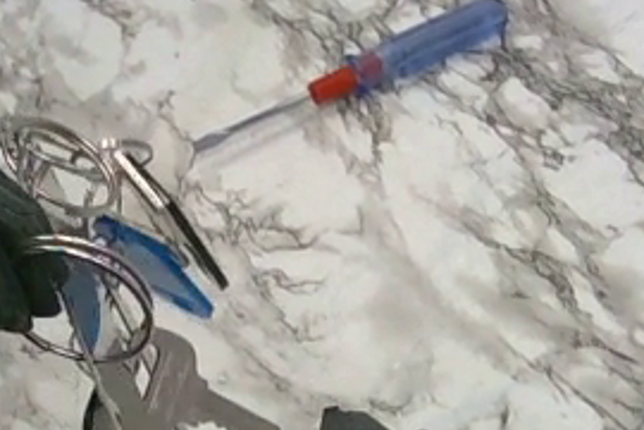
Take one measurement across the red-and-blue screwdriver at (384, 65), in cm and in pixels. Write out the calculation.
Actual size ~ 18.9 cm
Endpoints: (197, 152), (505, 10)
Size in the image = sqrt((505 - 197)**2 + (152 - 10)**2) = 339 px
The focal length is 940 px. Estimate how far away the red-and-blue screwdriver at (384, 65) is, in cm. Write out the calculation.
Depth = focal length * actual size / size in the image = 940 * 18.9 / 339 = 52.4 cm
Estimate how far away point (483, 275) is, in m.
0.445
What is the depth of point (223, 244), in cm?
48.9
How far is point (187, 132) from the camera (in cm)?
54.1
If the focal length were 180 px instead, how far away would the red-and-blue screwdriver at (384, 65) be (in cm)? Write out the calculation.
Depth = focal length * actual size / size in the image = 180 * 18.9 / 339 = 10.0 cm
